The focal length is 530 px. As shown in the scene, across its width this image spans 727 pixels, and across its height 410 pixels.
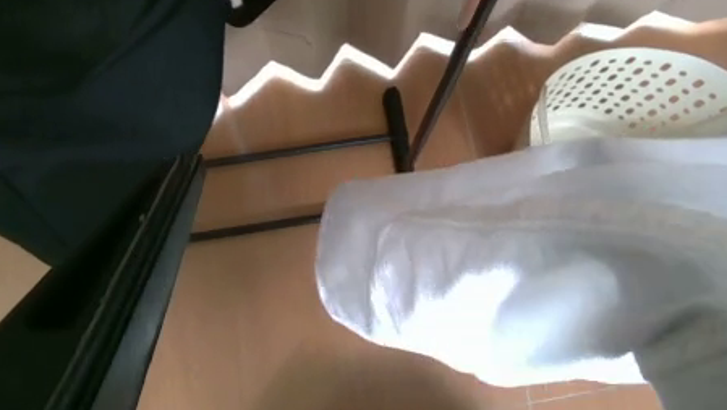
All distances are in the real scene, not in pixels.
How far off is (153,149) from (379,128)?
2.641 feet

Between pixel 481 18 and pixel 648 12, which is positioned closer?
pixel 481 18

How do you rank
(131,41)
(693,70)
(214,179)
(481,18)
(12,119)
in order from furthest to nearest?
(214,179) → (693,70) → (481,18) → (131,41) → (12,119)

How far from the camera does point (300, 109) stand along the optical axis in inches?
50.09

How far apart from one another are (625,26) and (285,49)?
85.3 centimetres

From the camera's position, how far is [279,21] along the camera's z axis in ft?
3.336

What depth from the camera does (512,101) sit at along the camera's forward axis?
1320 millimetres

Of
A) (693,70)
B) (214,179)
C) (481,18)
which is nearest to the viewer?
(481,18)

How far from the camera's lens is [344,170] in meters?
1.237

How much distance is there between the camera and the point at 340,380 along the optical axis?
114.0 cm

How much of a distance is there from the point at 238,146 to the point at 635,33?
1046 millimetres

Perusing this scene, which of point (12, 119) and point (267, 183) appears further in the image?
point (267, 183)

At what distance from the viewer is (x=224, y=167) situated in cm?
122.4

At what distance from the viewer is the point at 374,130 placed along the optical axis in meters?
1.271

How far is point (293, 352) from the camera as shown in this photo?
1.149m

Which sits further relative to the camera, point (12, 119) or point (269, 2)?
point (269, 2)

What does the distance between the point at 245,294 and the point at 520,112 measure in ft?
2.575

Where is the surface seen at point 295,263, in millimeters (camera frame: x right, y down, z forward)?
(-155, 129, 1195)

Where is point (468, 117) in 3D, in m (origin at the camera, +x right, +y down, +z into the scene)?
(0.254, -0.215, 1.302)

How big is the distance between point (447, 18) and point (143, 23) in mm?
845

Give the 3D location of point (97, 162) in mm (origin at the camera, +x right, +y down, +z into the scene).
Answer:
(-236, -38, 463)

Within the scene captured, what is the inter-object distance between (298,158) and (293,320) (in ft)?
1.213

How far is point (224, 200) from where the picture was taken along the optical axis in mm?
1211
